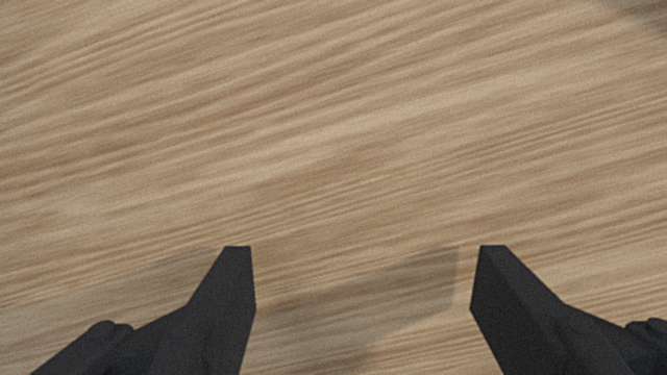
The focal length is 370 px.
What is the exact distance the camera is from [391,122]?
0.098 meters

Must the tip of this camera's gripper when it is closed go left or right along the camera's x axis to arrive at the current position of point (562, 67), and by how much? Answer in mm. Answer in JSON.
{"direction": "right", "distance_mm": 49}

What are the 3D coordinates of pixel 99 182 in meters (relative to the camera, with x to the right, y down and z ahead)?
(-0.067, -0.001, 0.105)

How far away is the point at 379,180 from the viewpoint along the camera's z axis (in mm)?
104

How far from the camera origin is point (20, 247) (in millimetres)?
113

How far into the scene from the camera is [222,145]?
101mm

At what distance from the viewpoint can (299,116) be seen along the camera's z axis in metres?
0.098

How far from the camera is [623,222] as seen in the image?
108 millimetres

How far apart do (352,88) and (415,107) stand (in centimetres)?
1.7

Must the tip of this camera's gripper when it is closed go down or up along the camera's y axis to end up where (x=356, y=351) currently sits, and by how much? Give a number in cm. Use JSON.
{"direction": "down", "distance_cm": 3.0}

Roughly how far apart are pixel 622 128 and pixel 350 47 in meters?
0.076

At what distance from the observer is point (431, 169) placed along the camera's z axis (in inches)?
4.05

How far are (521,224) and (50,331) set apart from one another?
0.512ft

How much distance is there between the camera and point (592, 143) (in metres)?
0.100

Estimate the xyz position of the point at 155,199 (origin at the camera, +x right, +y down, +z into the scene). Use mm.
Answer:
(-52, 3, 107)

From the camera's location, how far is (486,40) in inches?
3.59

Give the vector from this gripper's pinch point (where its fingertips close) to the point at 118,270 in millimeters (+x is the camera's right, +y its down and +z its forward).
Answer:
(-76, -1, 9)

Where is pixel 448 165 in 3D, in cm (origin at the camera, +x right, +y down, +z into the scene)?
(3.2, -0.6, 10.2)

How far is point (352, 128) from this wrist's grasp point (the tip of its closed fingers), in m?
0.043

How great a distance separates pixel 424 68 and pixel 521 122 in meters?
0.030

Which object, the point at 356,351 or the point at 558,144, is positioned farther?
the point at 356,351

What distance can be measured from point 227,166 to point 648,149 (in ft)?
0.380

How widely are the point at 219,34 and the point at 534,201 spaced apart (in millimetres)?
97

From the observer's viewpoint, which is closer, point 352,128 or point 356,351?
point 352,128
